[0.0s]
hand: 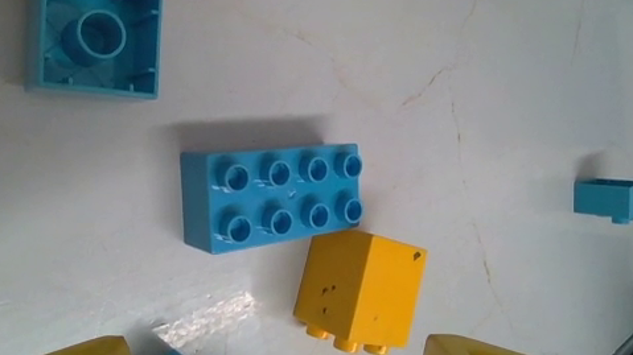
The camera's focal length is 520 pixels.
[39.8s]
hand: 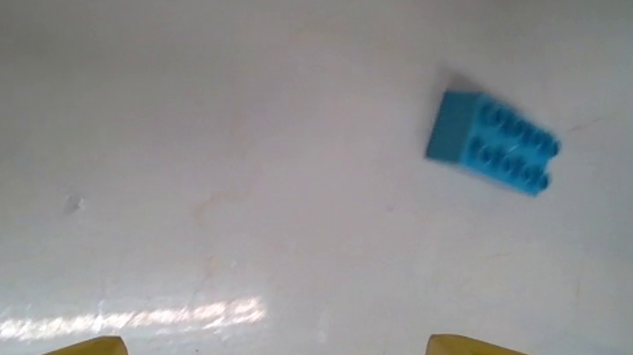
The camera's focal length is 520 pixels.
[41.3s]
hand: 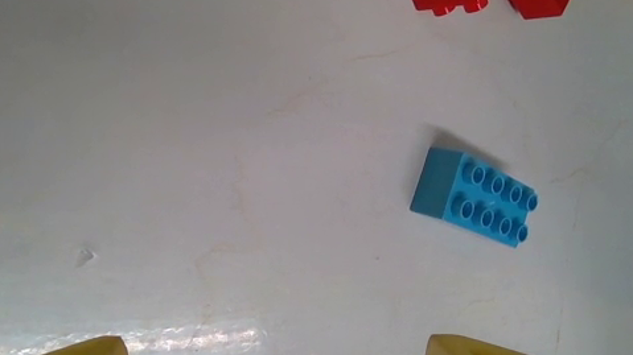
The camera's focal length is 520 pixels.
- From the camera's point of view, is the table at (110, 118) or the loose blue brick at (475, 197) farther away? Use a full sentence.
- Comparing the table at (110, 118) and the loose blue brick at (475, 197), the more distant object is the loose blue brick.
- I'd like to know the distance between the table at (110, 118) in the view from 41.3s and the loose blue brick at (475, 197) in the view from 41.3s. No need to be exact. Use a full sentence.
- The table at (110, 118) in the view from 41.3s and the loose blue brick at (475, 197) in the view from 41.3s are 164 mm apart.
